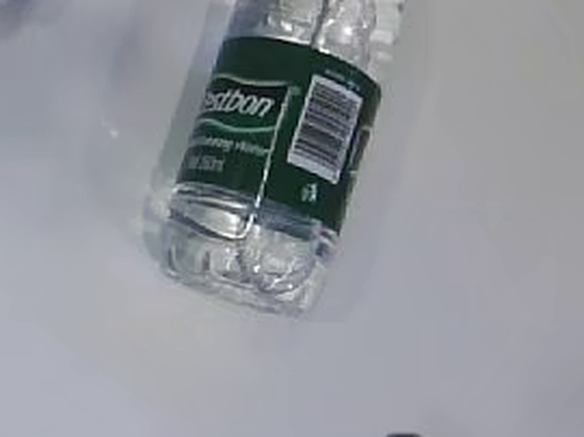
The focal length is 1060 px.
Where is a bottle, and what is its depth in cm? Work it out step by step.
Pixel: (254, 206)
Edge pixels: (225, 37), (377, 80)
Size in the image = √((377 − 225)² + (80 − 37)²) = 158 px
True size ≈ 5.4 cm
Distance from the camera = focal length × true size ÷ size in the image = 1060 × 5.4 ÷ 158 = 36.2 cm
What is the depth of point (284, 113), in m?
0.35
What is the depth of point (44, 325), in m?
0.38
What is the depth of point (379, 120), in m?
0.43
